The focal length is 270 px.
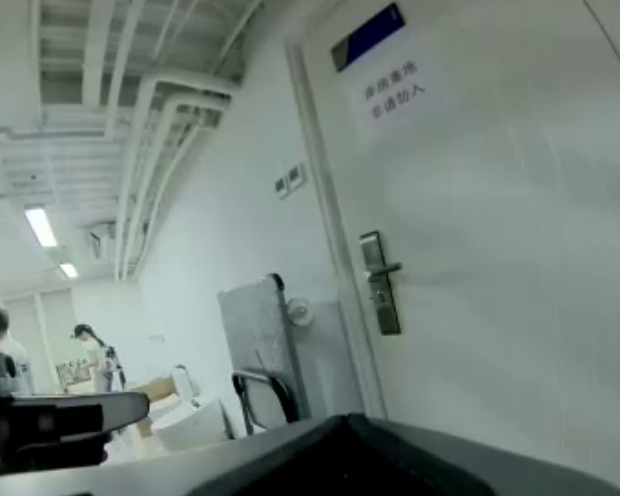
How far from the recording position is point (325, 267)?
1.040 metres

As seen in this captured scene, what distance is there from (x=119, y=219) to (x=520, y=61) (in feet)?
11.175

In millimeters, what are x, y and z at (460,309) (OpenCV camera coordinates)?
(389, 156, 637)

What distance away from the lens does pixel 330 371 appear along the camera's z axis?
106.8cm

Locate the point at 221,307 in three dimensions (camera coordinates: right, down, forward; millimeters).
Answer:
(-474, 307, 1432)

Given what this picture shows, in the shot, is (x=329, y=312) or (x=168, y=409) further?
(x=168, y=409)

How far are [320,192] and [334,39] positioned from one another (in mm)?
579

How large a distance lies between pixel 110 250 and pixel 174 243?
2.104m

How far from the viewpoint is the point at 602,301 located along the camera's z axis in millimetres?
380

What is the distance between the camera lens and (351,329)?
0.945m

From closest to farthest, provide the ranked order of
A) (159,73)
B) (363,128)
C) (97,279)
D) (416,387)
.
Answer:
1. (416,387)
2. (363,128)
3. (159,73)
4. (97,279)

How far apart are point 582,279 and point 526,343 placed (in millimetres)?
201

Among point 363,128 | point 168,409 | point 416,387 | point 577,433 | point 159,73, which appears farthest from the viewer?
point 168,409

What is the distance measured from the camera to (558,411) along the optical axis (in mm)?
430

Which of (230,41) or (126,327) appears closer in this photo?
(230,41)

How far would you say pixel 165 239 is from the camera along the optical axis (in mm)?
3034

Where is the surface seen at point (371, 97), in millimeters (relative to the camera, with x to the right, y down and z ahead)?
(180, -477, 806)

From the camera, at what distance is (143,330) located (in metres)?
5.109

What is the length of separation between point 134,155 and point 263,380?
1.744 meters

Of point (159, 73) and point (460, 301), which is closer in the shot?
point (460, 301)

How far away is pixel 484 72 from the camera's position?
546 millimetres

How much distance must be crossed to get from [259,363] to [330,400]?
35.0cm

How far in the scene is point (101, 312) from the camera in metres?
4.827
